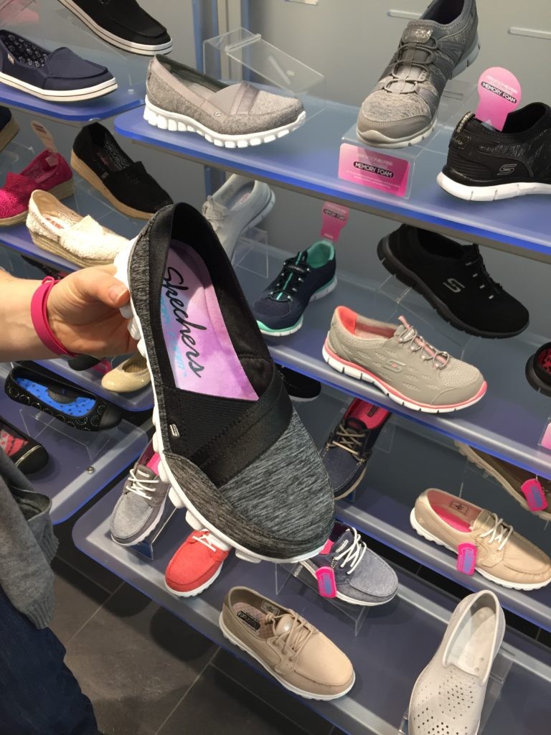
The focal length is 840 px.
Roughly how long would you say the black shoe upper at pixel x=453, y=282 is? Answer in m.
In the real world, the longest dimension of the black shoe upper at pixel x=453, y=282 is about 0.26 metres.
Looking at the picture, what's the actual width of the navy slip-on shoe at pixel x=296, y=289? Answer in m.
The width of the navy slip-on shoe at pixel x=296, y=289 is 0.07 metres.
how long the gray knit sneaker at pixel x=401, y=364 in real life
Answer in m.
The span of the gray knit sneaker at pixel x=401, y=364 along its longest direction is 0.25 metres.
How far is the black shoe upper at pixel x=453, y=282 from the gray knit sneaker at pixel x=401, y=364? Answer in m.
distance from the black shoe upper at pixel x=453, y=282 to the gray knit sneaker at pixel x=401, y=364 is roughly 0.18 metres
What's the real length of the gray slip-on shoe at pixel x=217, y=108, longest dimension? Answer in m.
A ruler laid along the gray slip-on shoe at pixel x=217, y=108 would read about 0.22 metres.
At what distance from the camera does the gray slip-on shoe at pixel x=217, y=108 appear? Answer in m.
The distance from the camera to the gray slip-on shoe at pixel x=217, y=108 is 1.20 metres.
